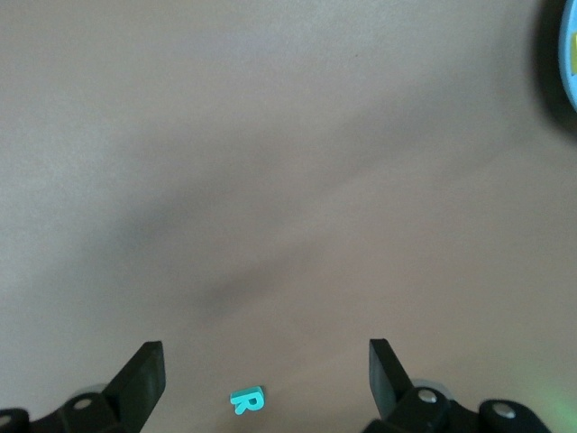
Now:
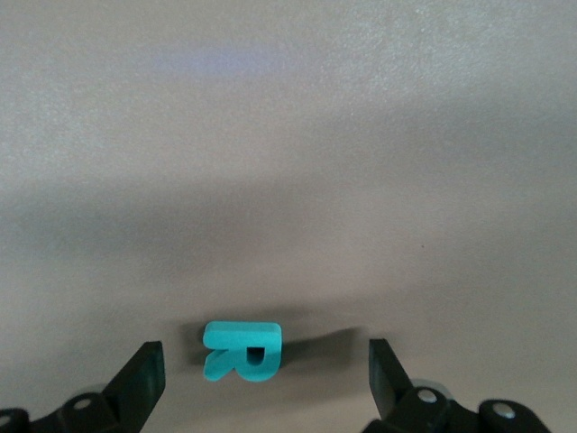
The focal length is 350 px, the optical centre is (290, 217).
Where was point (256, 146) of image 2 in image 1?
[224, 333]
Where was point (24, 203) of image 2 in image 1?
hidden
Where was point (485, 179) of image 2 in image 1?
[319, 316]
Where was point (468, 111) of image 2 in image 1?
[301, 297]
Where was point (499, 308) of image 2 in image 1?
[347, 355]
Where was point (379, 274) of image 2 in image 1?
[291, 359]
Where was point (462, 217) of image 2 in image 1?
[316, 331]
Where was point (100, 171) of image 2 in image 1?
[170, 358]
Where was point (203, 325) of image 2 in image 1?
[229, 395]
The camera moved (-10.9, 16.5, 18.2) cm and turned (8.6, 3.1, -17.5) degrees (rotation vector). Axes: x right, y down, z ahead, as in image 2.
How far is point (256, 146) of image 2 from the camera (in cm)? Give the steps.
Same point in image 1: (224, 333)
Lens distortion: small
With the camera's turn undone = (224, 333) rotated by (-8.6, -3.1, 17.5) degrees = (157, 365)
Disparity in y = 365 - 146 = 219 px
Pixels from centre = 365 - 217 = 148 px
Depth = (focal length * move down - pixels from centre * move ahead) / disparity = (350 * 16.5 - 148 * 18.2) / 219 = (5775 - 2693.6) / 219 = 3081.4 / 219 = 14.1 cm
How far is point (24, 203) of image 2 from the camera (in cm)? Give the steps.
Same point in image 1: hidden, so can't triangulate
Depth ≈ 14.0 cm
